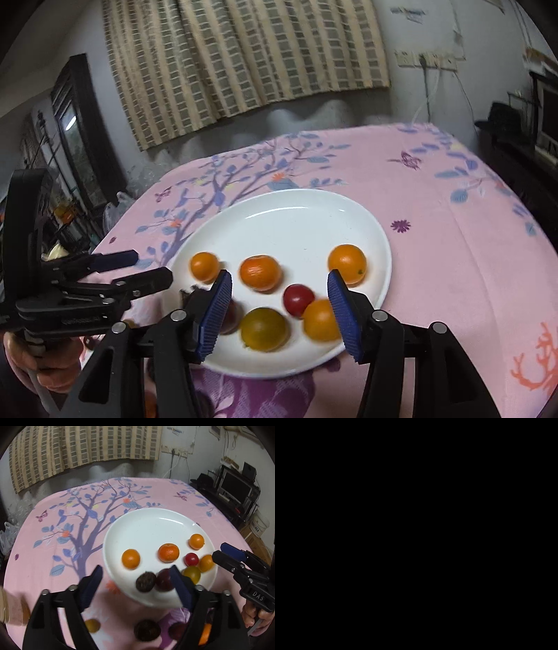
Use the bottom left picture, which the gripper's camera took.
closer: the dark plum at (164,579) or the spot at (102,537): The dark plum at (164,579).
the orange fruit at (206,563) vs the spot at (194,502) closest: The orange fruit at (206,563).
the small yellow fruit at (92,625) z-depth: 11.3 cm.
camera depth of the wrinkled dark fruit at (145,582): 15.6 cm.
